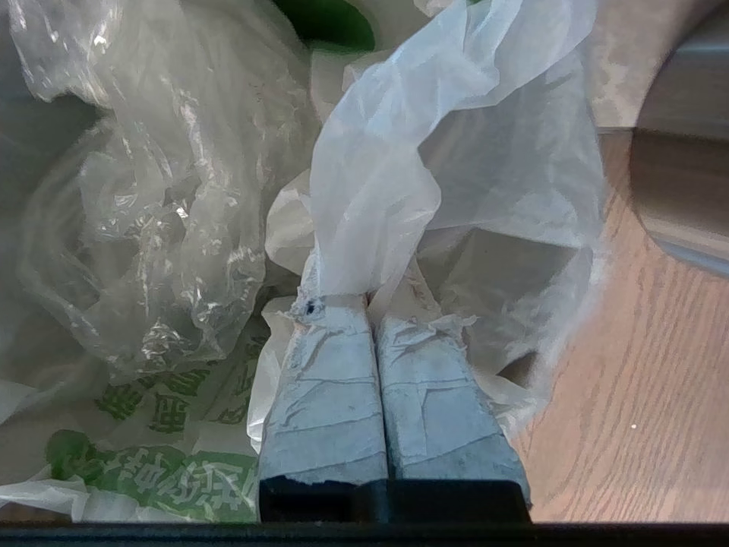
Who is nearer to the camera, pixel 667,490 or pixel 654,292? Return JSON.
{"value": "pixel 654,292"}

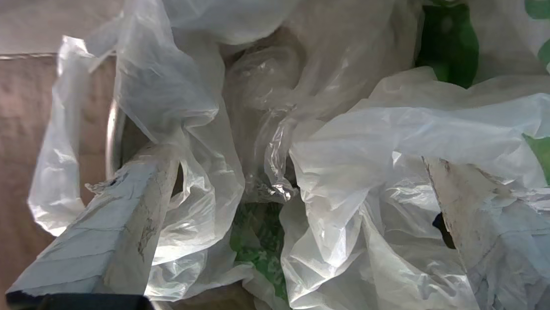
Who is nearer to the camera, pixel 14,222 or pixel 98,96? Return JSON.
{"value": "pixel 98,96"}

